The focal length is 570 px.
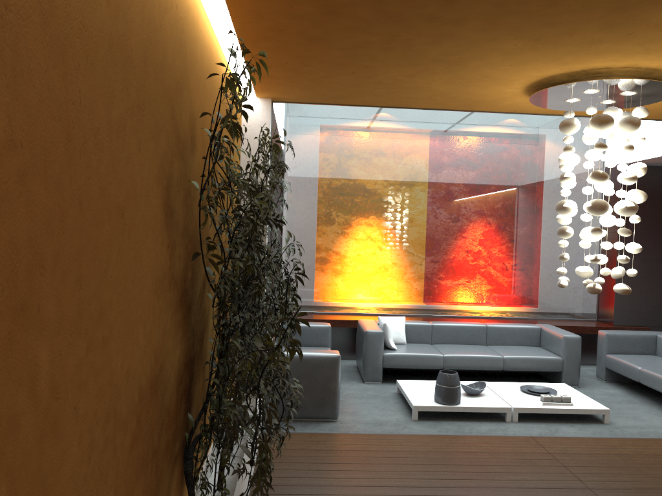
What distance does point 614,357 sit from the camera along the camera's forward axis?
7309mm

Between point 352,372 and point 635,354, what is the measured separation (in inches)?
145

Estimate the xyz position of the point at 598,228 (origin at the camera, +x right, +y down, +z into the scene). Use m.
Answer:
(1.87, -0.13, 4.02)

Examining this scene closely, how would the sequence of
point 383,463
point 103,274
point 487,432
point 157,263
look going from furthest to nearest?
point 487,432 > point 383,463 > point 157,263 > point 103,274

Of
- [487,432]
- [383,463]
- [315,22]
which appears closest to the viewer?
[315,22]

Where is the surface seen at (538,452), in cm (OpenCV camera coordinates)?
(179, 176, 494)

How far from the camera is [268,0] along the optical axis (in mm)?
2879

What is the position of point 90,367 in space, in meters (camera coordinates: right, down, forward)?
(-0.64, 0.32, 1.52)

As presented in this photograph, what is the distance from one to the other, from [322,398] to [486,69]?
3.34 m

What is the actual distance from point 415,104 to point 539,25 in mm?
1997

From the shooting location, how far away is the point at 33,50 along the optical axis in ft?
3.75

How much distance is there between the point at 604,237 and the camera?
8.85 meters

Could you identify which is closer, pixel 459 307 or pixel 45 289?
pixel 45 289

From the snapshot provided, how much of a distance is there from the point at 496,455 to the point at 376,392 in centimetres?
204

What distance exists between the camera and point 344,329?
8320 mm

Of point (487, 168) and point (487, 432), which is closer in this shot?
point (487, 432)

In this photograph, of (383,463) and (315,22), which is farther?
(383,463)

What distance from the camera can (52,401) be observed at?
1.29 metres

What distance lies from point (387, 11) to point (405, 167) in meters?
5.87

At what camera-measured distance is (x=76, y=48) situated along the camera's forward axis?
1.35 metres

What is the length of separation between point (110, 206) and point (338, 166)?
7.21m

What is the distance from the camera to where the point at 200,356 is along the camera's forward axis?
3.24 meters

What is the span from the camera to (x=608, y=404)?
651cm
